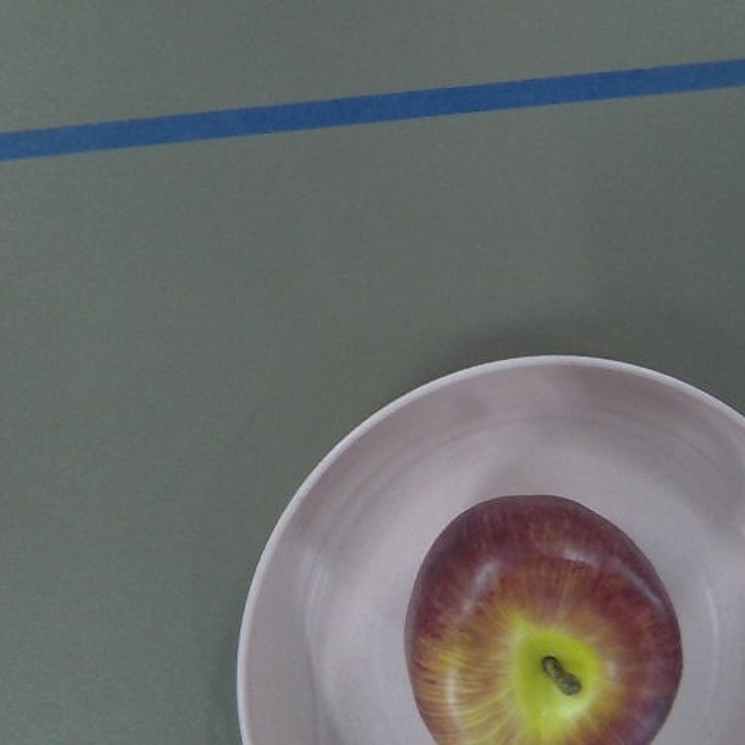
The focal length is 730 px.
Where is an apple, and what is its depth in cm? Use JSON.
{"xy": [546, 643], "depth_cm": 19.0}
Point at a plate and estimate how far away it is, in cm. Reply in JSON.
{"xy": [742, 511], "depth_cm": 25.1}
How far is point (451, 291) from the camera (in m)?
0.266
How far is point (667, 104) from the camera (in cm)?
26.8
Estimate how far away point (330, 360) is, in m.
0.265
